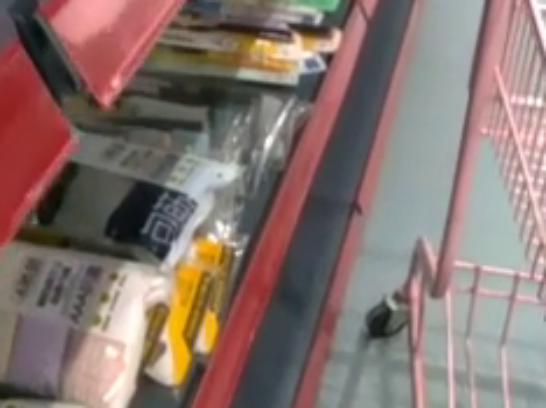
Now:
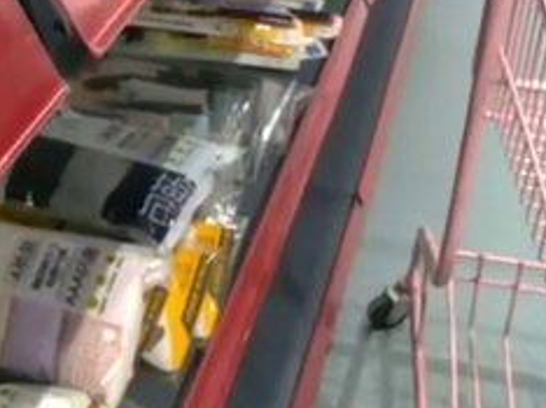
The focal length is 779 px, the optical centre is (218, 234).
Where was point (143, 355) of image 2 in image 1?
[145, 370]
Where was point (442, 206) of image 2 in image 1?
[440, 217]
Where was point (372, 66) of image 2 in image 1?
[371, 77]
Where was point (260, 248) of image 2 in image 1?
[260, 261]
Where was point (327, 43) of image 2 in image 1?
[326, 57]
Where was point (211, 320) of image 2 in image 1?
[212, 335]
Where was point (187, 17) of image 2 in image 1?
[188, 32]
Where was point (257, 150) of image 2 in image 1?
[257, 166]
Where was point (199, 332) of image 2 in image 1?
[200, 347]
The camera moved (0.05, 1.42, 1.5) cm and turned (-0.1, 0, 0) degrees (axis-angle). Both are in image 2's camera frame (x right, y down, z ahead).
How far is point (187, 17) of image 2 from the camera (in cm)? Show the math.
Same point in image 1: (188, 32)
Lens distortion: small
Without the rotation = (188, 32) rotated by (0.1, 0, 0) degrees = (188, 31)
Parallax in y = 31 - 17 = 14 px
Pixels from centre = 31 - 234 = -203 px
Depth = (focal length * move down - pixels from centre * move ahead) / parallax = (779 * 1.42 - (-203) * 1.5) / 14 = (1106.18 - (-304.5)) / 14 = 1410.68 / 14 = 100.8 cm
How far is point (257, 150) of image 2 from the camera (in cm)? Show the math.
Same point in image 1: (257, 166)
Lens distortion: small
Without the rotation = (257, 166) rotated by (0.1, 0, 0) degrees = (257, 165)
Parallax in y = 165 - 150 = 15 px
Pixels from centre = 165 - 234 = -69 px
Depth = (focal length * move down - pixels from centre * move ahead) / parallax = (779 * 1.42 - (-69) * 1.5) / 15 = (1106.18 - (-103.5)) / 15 = 1209.68 / 15 = 80.6 cm
